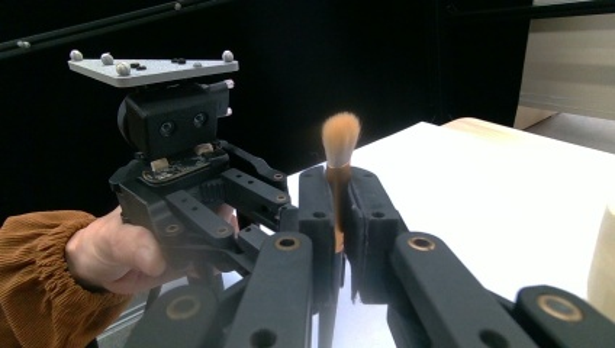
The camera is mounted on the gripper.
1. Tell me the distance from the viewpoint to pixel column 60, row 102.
985 millimeters.
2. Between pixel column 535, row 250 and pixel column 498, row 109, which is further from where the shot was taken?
Pixel column 498, row 109.
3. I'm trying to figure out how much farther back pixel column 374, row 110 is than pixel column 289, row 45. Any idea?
215 millimeters.
